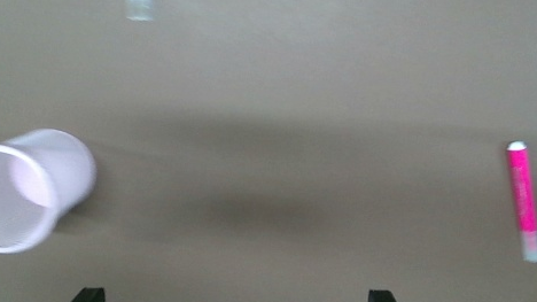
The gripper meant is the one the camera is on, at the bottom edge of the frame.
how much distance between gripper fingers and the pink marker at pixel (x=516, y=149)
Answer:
39.4 centimeters
